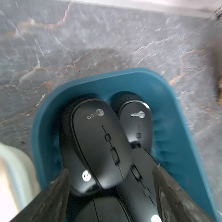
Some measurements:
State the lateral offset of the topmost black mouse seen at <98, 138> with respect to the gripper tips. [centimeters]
1.4 left
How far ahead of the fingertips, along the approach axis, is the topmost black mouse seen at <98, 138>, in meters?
0.037
